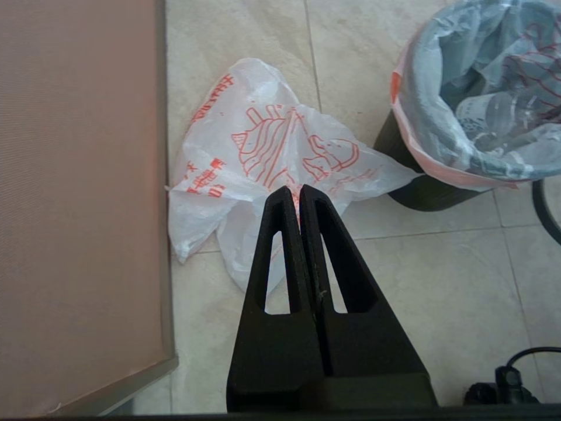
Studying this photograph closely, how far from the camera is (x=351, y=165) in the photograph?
628 mm

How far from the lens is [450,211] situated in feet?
2.387

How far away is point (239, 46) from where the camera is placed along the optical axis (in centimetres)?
82.0

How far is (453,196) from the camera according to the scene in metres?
0.618

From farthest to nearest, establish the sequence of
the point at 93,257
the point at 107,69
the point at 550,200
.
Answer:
the point at 550,200, the point at 107,69, the point at 93,257

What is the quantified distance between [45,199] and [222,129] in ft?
1.215

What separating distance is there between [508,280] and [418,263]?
16.2cm

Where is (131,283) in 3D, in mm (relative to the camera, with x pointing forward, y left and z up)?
(488, 194, -94)

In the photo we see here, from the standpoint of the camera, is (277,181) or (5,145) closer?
(5,145)

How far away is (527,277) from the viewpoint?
2.301ft

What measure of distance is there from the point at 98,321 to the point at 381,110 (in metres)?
0.648

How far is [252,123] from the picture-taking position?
27.00 inches

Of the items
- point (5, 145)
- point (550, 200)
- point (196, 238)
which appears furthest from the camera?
point (550, 200)

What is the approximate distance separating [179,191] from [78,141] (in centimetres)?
18.0

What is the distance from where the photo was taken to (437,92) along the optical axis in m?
0.463

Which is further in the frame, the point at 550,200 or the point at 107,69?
the point at 550,200

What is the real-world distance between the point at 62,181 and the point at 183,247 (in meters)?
0.268

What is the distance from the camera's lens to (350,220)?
71.2cm

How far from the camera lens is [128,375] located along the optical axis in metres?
0.453

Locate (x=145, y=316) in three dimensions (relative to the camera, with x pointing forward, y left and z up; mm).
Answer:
(524, 188, -147)

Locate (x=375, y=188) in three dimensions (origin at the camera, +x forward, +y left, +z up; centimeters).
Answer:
(61.2, -14.6, 3.4)

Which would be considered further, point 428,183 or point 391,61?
point 391,61

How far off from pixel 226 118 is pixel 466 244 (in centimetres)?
48.5
